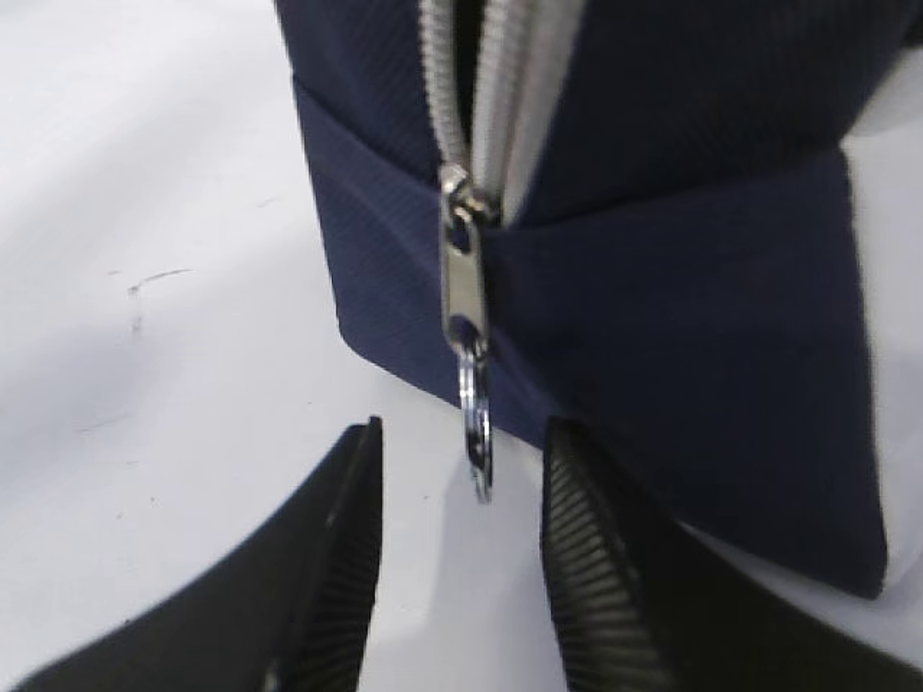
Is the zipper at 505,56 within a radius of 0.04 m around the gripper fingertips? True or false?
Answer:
False
